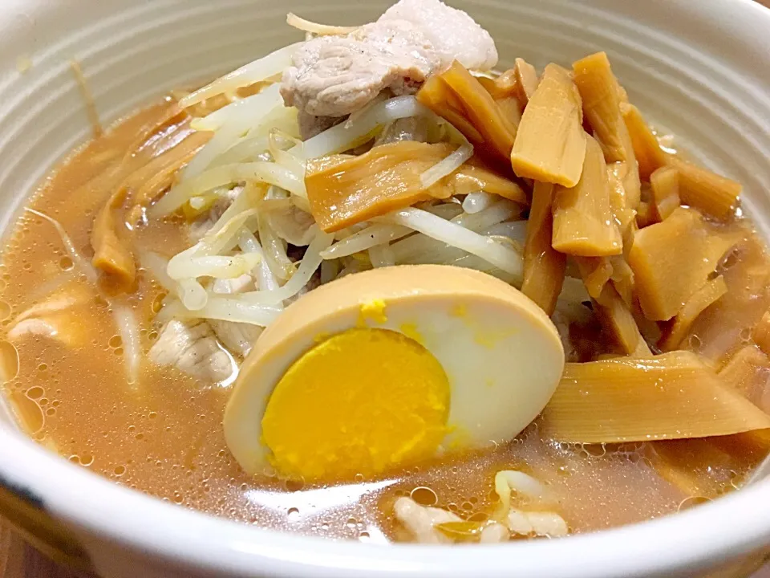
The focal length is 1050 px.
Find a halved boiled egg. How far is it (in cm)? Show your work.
Pixel: (391, 373)
Edges: (224, 417), (557, 332)
Size in the image = √((557 - 224)² + (417 - 332)²) = 344 px
Real size ≈ 5.5 cm
Distance from the camera = focal length × real size / size in the image = 1050 × 5.5 / 344 = 16.8 cm
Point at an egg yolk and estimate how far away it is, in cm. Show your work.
Pixel: (357, 408)
Edges: (262, 440), (445, 376)
Size in the image = √((445 - 262)² + (440 - 376)²) = 194 px
Real size ≈ 3.1 cm
Distance from the camera = focal length × real size / size in the image = 1050 × 3.1 / 194 = 16.8 cm
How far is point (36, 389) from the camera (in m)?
0.186
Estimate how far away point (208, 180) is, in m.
0.211
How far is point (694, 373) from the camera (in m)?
0.178
